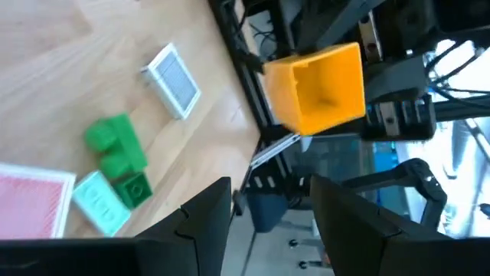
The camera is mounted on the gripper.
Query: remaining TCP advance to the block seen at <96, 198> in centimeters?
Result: 10.8 centimetres
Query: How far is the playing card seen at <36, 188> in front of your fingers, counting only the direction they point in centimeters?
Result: 7.1 centimetres
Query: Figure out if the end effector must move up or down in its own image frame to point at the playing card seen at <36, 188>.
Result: down
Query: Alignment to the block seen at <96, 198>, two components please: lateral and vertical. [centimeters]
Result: left 15.7 centimetres, down 7.9 centimetres
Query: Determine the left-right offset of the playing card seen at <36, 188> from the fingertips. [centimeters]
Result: left 17.6 centimetres
